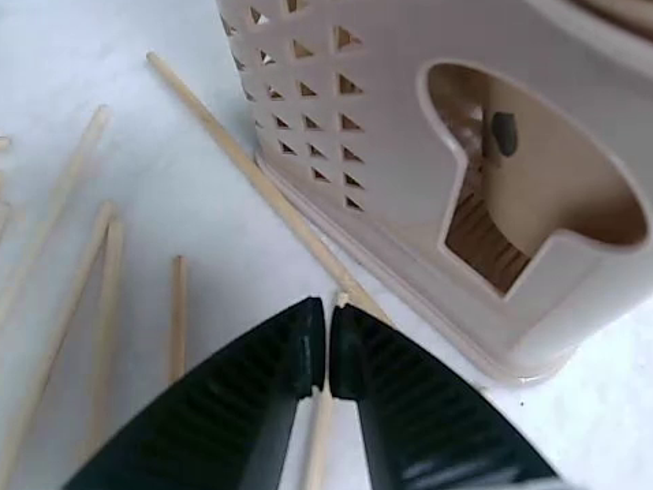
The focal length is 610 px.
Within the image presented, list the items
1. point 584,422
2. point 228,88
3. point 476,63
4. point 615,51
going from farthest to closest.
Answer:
point 228,88, point 584,422, point 476,63, point 615,51

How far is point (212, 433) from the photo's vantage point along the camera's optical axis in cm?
9.3

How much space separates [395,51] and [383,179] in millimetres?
52

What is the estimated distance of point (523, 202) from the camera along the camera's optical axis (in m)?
0.132

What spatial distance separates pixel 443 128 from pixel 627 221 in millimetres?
41

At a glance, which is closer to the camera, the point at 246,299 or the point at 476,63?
the point at 476,63

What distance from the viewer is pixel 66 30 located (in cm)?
28.5

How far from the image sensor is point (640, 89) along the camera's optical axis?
7.9cm

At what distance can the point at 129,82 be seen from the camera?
270mm

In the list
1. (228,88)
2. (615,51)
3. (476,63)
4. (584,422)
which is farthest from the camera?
(228,88)

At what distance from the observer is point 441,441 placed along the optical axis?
92mm

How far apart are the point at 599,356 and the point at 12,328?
20.5cm

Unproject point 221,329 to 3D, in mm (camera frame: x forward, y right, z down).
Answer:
(220, -37, 30)

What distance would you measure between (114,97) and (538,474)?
23.8cm

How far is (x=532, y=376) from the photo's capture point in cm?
20.6

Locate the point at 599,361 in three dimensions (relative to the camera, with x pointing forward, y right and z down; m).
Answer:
(0.208, 0.094, 0.040)

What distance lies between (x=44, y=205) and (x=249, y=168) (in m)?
0.080

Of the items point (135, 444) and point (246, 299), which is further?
point (246, 299)

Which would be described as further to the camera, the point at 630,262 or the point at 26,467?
the point at 26,467

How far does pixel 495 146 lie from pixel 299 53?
53 millimetres

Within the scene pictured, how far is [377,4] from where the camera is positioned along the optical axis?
0.364 ft

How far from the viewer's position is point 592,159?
10.3 centimetres

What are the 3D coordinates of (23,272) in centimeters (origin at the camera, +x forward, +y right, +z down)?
(23.4, -11.0, 1.0)
